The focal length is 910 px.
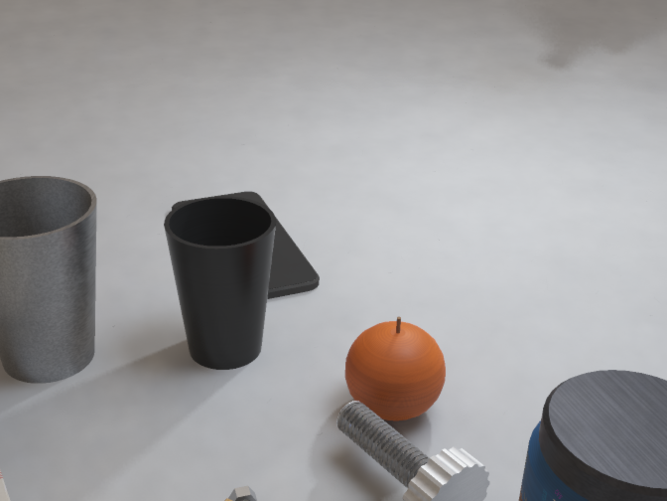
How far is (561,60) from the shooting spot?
116.0 cm

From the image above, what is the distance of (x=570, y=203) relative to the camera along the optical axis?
0.807m

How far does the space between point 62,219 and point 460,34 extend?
799 mm

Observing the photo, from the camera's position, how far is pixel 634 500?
0.315 metres

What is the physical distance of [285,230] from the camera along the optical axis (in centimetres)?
73.5

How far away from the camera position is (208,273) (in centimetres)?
54.0

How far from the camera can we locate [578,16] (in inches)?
52.84

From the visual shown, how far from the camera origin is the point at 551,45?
121.4cm

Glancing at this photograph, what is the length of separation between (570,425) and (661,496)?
4.1cm

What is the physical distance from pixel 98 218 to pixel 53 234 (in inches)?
9.88

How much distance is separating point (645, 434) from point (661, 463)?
1.5cm

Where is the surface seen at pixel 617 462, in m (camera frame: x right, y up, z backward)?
(0.101, -0.076, -0.324)

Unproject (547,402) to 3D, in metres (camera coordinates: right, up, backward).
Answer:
(0.083, -0.059, -0.354)

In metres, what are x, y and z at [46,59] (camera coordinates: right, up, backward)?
(-0.349, 0.232, -1.107)

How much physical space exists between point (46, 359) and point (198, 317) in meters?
0.096

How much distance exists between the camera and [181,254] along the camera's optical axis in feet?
1.774

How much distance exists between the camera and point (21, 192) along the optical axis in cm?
57.3
